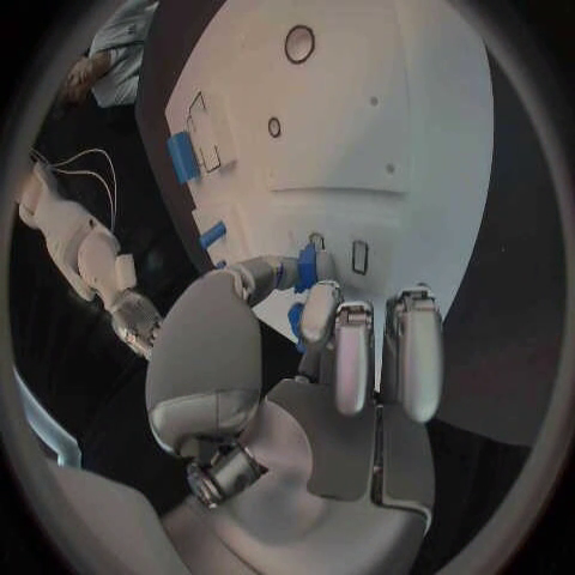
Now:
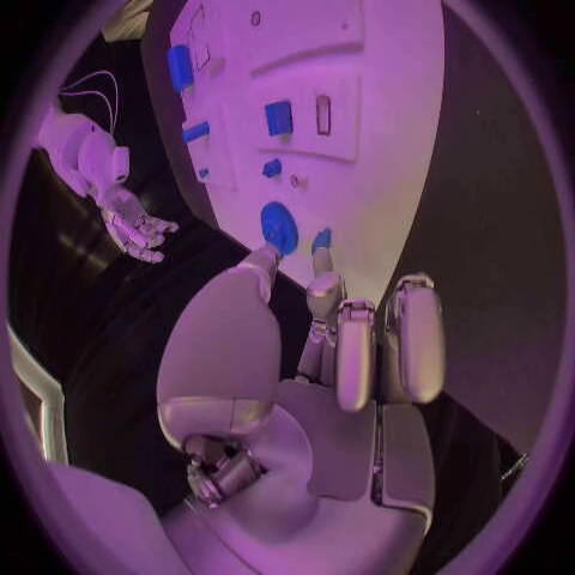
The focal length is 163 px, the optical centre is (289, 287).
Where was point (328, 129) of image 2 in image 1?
[364, 270]
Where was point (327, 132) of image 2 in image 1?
[363, 271]
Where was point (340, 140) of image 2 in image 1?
[378, 281]
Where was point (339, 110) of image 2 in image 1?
[377, 255]
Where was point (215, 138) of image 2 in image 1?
[233, 239]
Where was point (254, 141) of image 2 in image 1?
[279, 255]
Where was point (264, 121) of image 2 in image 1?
[290, 241]
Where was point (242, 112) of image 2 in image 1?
[263, 223]
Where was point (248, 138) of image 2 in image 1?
[272, 249]
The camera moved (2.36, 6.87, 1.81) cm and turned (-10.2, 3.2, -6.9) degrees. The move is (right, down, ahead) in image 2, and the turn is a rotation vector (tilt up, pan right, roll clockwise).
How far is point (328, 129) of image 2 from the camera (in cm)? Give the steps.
Same point in image 1: (364, 270)
Lens distortion: too large to triangulate
Estimated depth ≈ 9.7 cm
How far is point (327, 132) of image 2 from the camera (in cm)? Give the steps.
Same point in image 1: (363, 271)
Lens distortion: too large to triangulate
Estimated depth ≈ 9.8 cm
